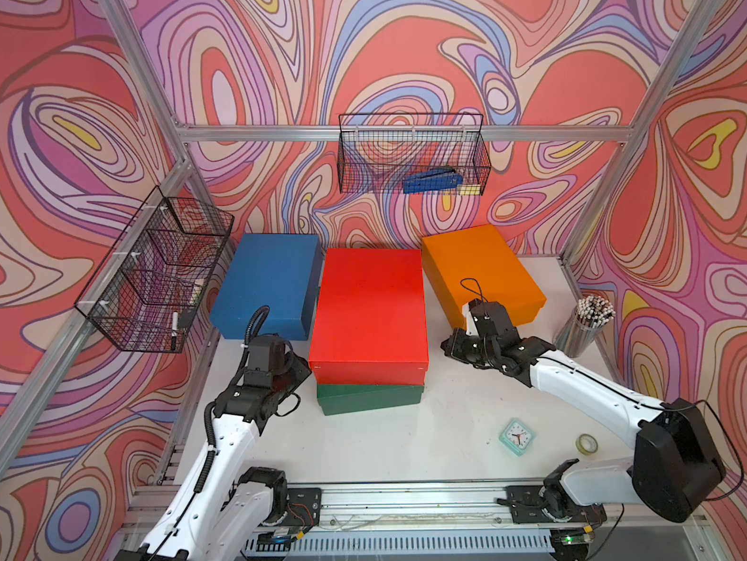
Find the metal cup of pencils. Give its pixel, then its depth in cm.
(592, 312), 85.5 cm
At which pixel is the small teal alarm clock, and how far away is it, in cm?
(515, 436), 82.5 cm
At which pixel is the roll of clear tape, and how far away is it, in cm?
(585, 445), 83.1 cm
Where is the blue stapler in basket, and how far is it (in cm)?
(441, 178), 87.8 cm
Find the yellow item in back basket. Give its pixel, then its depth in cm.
(465, 189), 85.9 cm
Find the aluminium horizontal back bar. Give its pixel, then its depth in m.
(614, 134), 0.917 m
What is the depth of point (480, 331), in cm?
68.1
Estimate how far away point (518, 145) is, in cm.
96.6
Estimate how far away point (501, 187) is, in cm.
105.7
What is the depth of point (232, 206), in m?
1.106
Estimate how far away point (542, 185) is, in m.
1.059
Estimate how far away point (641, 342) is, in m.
0.910
